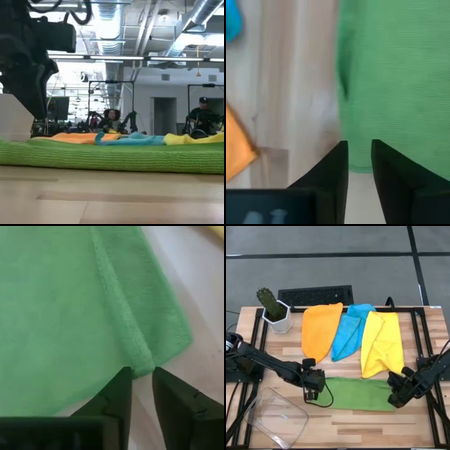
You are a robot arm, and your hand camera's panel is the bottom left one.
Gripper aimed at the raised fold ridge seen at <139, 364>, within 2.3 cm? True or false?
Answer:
True.
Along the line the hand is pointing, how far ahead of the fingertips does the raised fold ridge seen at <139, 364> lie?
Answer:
1.2 in.
